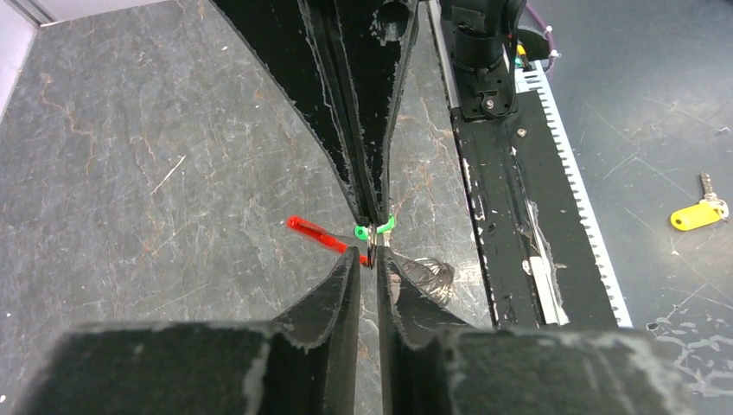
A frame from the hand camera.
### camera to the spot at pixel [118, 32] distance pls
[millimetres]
650 mm

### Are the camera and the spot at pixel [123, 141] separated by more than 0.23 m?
yep

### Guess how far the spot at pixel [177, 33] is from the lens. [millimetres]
627 mm

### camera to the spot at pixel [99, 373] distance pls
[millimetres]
31 mm

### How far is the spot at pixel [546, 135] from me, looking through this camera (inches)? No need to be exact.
18 in

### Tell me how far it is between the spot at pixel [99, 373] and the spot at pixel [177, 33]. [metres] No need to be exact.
0.74 m

